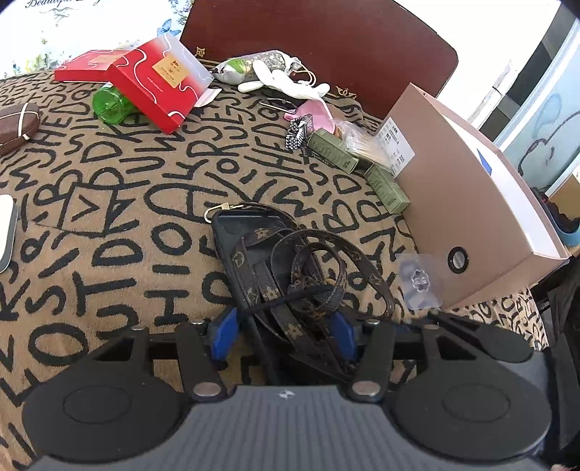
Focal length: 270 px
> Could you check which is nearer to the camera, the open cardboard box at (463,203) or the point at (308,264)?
the point at (308,264)
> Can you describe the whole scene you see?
My black gripper is reaching over a patterned tan and black surface, with a dark item that has straps or loops between its fingers. Farther back there is a cluster of small things, including red packaging, something green and a few pale items. A brown cardboard box stands on the right, and a dark reddish-brown panel is at the back.
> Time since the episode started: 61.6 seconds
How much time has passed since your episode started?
61.6 seconds have passed since the episode started.
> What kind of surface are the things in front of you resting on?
A tan surface with black squiggly patterns.
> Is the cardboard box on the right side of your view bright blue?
No, it's brown.
